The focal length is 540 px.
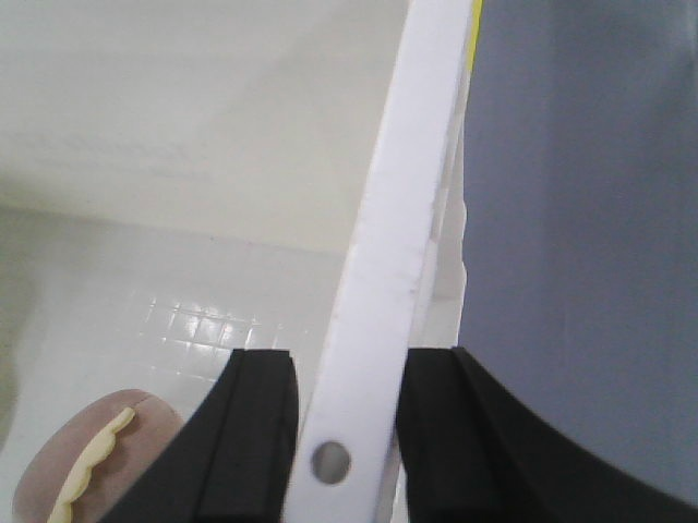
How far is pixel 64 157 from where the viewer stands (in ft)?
1.032

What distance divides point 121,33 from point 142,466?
0.207 meters

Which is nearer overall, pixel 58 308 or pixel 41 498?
pixel 41 498

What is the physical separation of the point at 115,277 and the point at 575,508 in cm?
36.3

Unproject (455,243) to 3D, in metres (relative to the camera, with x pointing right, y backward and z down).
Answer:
(0.052, -0.260, 0.000)

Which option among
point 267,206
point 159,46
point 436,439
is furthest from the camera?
point 267,206

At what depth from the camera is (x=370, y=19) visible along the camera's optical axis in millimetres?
188

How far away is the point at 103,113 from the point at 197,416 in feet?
0.705

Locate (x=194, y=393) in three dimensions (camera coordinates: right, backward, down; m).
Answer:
(-0.094, -0.331, 0.092)

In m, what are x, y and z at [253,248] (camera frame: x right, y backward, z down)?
(-0.064, -0.365, 0.004)

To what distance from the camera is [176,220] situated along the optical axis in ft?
1.200

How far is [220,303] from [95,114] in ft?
0.467

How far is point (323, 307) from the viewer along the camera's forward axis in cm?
34.3

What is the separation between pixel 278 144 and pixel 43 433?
237 millimetres

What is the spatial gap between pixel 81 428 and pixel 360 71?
0.241m

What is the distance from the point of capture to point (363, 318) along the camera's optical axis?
10.2 centimetres

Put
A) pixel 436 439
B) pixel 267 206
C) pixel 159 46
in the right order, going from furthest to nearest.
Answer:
1. pixel 267 206
2. pixel 159 46
3. pixel 436 439

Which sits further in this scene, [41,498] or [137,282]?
[137,282]

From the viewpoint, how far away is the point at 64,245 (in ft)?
1.282

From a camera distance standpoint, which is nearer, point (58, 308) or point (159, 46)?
point (159, 46)

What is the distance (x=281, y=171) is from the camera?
27.6 cm

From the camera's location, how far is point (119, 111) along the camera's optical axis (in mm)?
253

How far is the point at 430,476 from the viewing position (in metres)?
0.077
